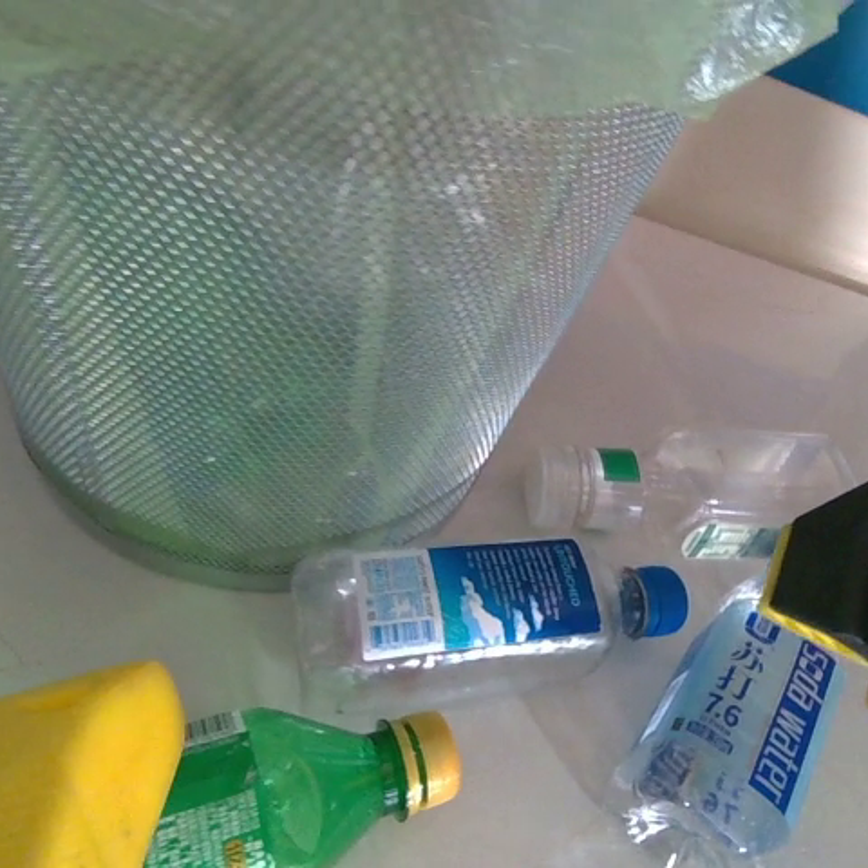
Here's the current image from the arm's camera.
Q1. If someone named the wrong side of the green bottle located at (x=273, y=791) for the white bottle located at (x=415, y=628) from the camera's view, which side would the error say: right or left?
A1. left

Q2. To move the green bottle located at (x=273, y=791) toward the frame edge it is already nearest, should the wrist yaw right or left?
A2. right

